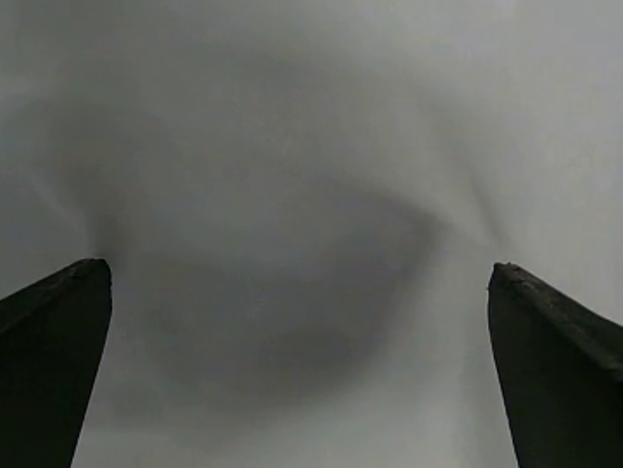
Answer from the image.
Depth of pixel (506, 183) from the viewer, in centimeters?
17.4 centimeters.
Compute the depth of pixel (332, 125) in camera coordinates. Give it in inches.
6.2 inches.
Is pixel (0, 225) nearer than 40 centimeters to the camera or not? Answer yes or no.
Yes.
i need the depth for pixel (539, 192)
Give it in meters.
0.177 meters.
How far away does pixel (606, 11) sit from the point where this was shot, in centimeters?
15.4 centimeters.
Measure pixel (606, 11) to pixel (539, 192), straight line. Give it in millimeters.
48 millimeters.
